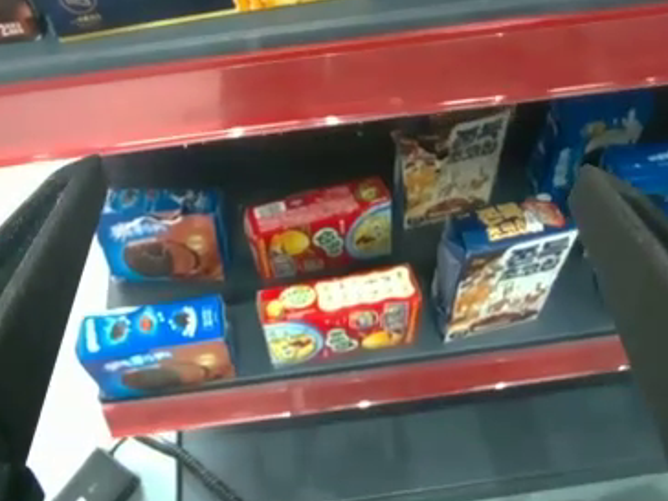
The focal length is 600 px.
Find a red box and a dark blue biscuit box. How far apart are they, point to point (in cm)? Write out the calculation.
Red box: at (323, 228), depth ≈ 62.1 cm
Dark blue biscuit box: at (153, 347), depth ≈ 53.4 cm
Offset across the image ≈ 18.9 cm
Depth offset = 62.1 - 53.4 = 8.7 cm
Straight-line distance = sqrt(offset across the image^2 + depth offset^2) = sqrt(18.9^2 + 8.7^2) = 20.8 cm
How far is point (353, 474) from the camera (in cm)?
98.2
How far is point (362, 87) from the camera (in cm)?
28.6
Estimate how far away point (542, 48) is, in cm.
28.3
